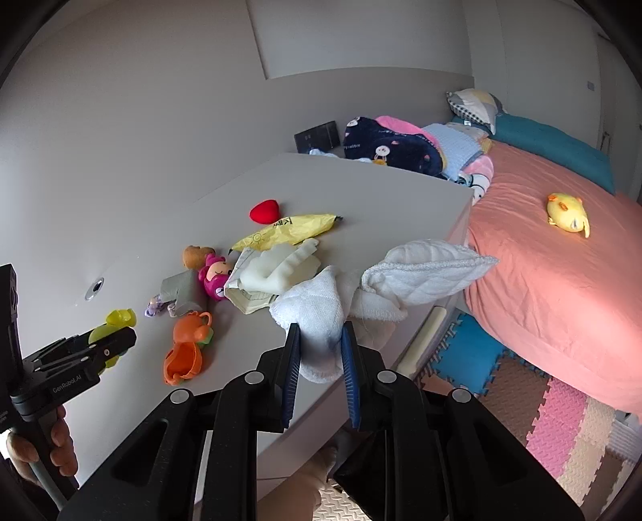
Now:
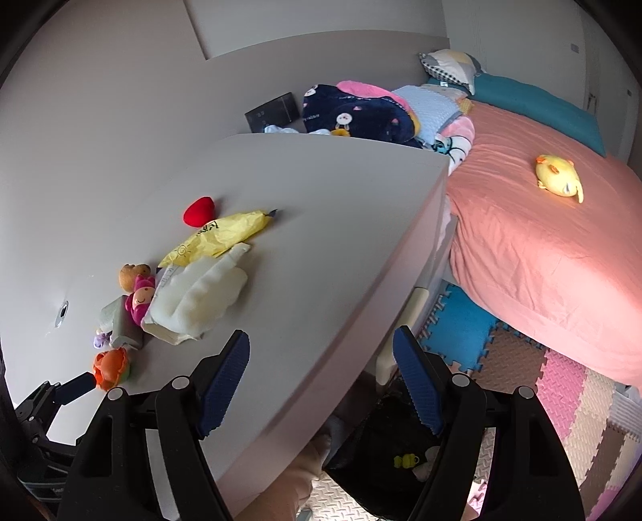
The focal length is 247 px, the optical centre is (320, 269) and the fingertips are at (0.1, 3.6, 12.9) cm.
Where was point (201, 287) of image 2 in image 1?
[295, 260]
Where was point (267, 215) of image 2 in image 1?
[333, 219]
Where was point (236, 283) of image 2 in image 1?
[314, 266]
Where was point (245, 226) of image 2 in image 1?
[318, 224]
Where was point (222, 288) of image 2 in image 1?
[306, 265]
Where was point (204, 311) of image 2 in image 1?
[295, 279]
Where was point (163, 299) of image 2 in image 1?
[255, 266]
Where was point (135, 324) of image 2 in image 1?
[206, 293]
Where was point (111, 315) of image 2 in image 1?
[176, 285]
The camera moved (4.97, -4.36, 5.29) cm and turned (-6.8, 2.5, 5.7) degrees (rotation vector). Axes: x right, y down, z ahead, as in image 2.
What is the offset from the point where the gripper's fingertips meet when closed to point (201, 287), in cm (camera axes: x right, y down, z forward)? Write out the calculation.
Match in image 1: (295, 260)
Lens distortion: too large to triangulate
Estimated depth: about 16.0 cm
Right of the camera: about -8.4 cm
Down from the camera: about 1.3 cm
Offset = (right, down, depth) - fingertips = (-8.4, 1.3, 16.0) - (0.1, 3.6, 12.9) = (-8.5, -2.3, 3.1) cm
Would the fingertips close on that exact spot? no
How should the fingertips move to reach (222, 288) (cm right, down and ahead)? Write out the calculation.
Match in image 1: (306, 265)
Lens distortion: too large to triangulate
Estimated depth: about 17.8 cm
Right of the camera: about -7.6 cm
Down from the camera: about 1.4 cm
Offset = (right, down, depth) - fingertips = (-7.6, 1.4, 17.8) - (0.1, 3.6, 12.9) = (-7.7, -2.2, 4.9) cm
Would the fingertips close on that exact spot? no
